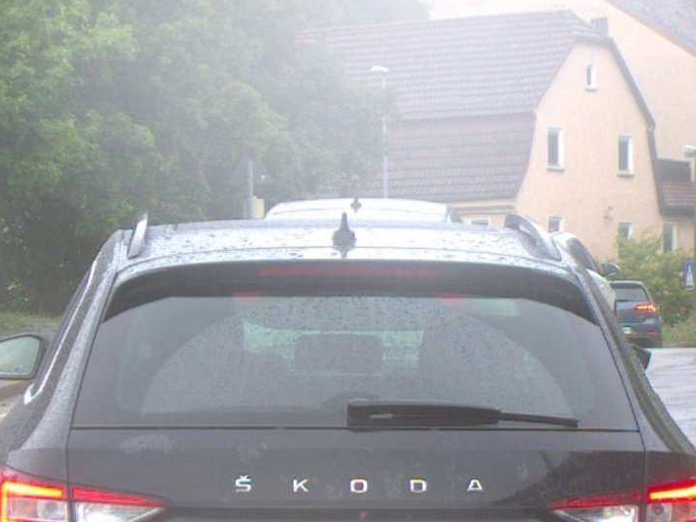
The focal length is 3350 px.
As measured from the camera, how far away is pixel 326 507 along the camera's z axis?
266 inches

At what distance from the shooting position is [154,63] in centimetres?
5602

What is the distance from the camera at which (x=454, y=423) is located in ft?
22.3

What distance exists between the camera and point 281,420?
22.4ft

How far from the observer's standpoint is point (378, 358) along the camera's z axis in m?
6.78

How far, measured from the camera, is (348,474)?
6698mm

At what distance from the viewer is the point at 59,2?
47.7m

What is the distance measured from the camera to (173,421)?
266 inches

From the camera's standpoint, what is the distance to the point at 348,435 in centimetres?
681
